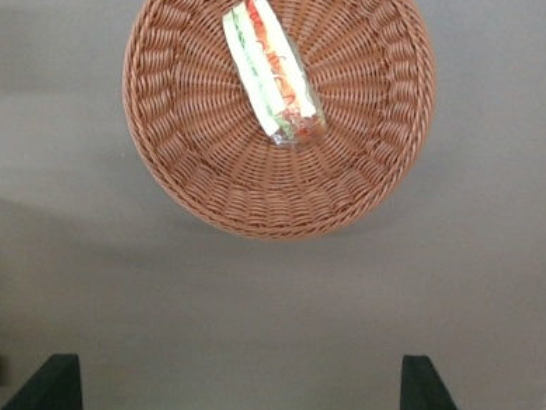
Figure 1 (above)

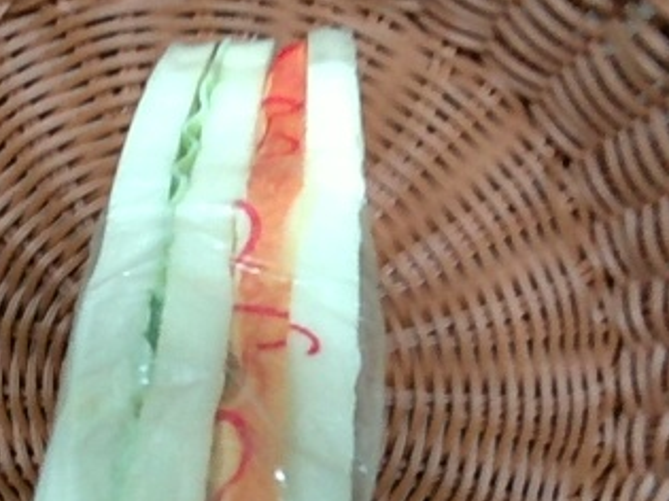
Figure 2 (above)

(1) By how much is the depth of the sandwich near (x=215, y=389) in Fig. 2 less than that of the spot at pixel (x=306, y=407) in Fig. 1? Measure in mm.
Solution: 538 millimeters
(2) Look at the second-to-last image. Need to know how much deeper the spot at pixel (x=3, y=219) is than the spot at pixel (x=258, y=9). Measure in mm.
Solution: 118 millimeters
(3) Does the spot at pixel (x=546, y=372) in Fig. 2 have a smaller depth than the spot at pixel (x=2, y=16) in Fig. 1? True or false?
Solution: True
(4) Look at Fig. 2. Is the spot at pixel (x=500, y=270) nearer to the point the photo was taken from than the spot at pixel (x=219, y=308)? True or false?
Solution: False
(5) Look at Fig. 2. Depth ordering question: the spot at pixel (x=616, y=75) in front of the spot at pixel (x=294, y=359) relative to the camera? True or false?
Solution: False
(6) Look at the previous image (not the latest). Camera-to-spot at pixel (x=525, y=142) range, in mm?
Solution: 573 millimeters
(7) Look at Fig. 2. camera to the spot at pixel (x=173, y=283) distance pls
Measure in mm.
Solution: 147 millimeters
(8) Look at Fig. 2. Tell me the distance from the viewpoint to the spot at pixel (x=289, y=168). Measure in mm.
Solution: 162 millimeters
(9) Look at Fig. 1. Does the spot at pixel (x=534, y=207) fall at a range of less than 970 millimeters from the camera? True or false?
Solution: True
